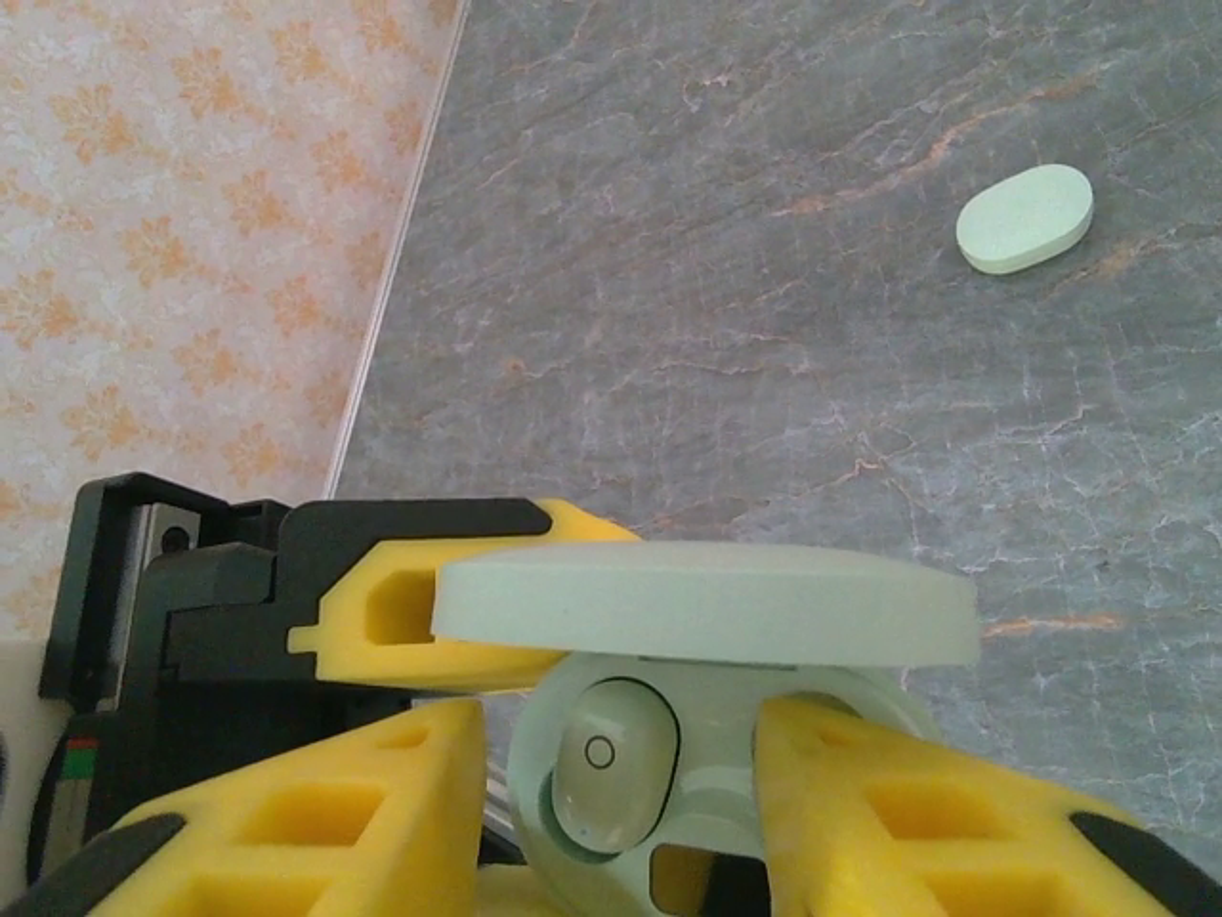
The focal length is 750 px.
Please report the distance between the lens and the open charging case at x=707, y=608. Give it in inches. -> 2.6 inches.
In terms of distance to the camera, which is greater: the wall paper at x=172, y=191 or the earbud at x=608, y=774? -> The wall paper.
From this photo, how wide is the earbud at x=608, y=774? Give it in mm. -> 15 millimeters.
